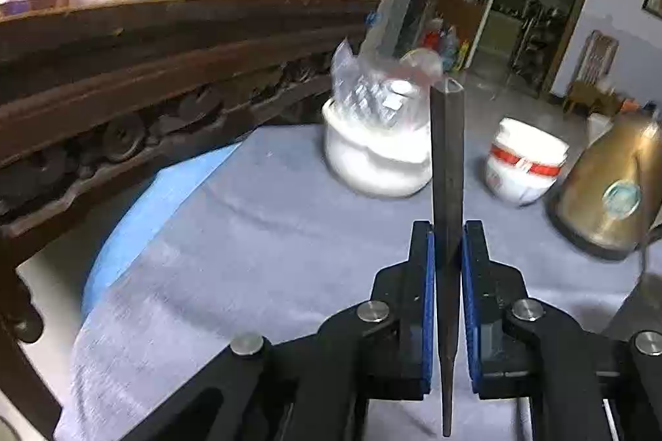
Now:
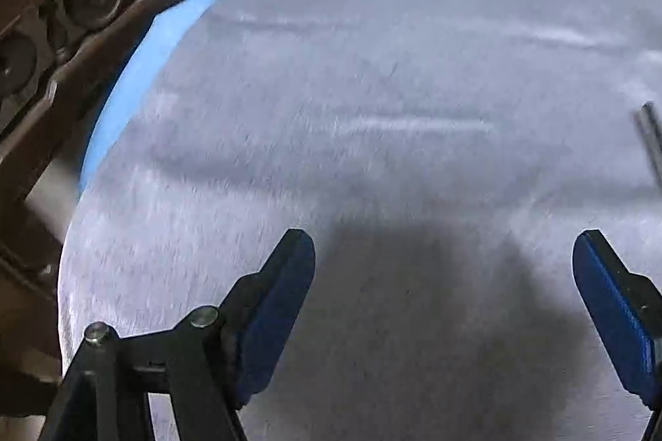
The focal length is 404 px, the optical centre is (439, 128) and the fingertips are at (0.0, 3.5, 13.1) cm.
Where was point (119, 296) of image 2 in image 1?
[129, 382]
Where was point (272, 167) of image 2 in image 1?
[250, 329]
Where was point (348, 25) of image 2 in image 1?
[309, 233]
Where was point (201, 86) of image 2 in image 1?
[198, 251]
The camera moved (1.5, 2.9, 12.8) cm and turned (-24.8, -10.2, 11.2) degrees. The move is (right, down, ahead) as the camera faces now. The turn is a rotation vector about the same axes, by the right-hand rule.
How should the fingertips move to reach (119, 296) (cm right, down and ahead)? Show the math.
Match in image 1: (129, 382)
Lens distortion: noticeable, but triangulation still works here
Corrected for the turn = (129, 382) rotated by (24.8, 10.2, -11.2) degrees = (293, 203)
Shift in x = 293 - 119 = 174 px
Pixels from centre = 293 - 439 = -146 px
Depth = (focal length * move right - pixels from centre * move ahead) / shift = (404 * 1.5 - (-146) * 12.8) / 174 = (606 - (-1868.8)) / 174 = 2474.8 / 174 = 14.2 cm
Right of the camera: about -16.2 cm
Down from the camera: about 8.4 cm
From the fingertips = (right, down, depth) - fingertips = (-16.2, 8.4, 14.2) - (0.0, 3.5, 13.1) = (-16.2, 4.9, 1.1) cm
If I closed now, would that point be between the fingertips? no
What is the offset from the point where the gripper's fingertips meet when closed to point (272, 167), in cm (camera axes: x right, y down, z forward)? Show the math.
Match in image 1: (250, 329)
Lens distortion: too large to triangulate
Depth by eye: about 20.5 cm
Right of the camera: about -9.0 cm
Down from the camera: about 2.1 cm
From the fingertips = (right, down, depth) - fingertips = (-9.0, 2.1, 20.5) - (0.0, 3.5, 13.1) = (-9.0, -1.4, 7.4) cm
If I closed now, would that point be between the fingertips? no
